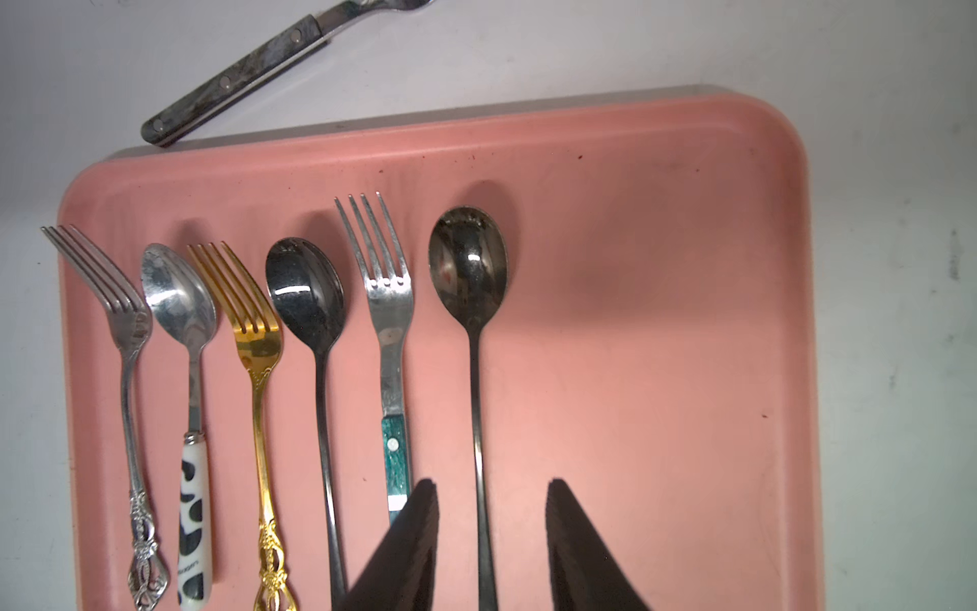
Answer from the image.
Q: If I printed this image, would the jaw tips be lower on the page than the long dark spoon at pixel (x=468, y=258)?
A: yes
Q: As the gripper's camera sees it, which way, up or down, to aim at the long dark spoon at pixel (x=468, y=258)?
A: up
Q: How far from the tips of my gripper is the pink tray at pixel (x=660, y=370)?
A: 11.3 cm
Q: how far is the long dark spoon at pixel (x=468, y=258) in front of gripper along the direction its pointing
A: 8.6 cm
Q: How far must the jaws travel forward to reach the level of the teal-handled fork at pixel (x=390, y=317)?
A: 9.4 cm
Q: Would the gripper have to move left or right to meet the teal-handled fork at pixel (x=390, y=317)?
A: left
